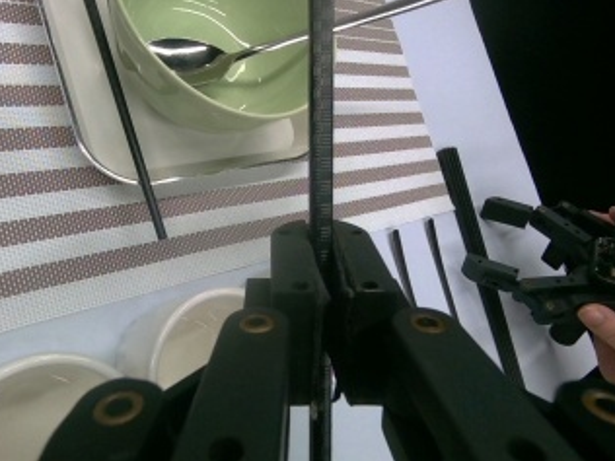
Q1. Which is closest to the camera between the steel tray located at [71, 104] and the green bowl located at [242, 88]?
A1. The steel tray.

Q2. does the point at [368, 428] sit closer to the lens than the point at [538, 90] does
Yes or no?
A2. Yes.

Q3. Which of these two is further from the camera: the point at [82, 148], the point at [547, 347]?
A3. The more distant is the point at [547, 347].

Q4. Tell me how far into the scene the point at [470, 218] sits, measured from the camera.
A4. 390 mm, roughly.

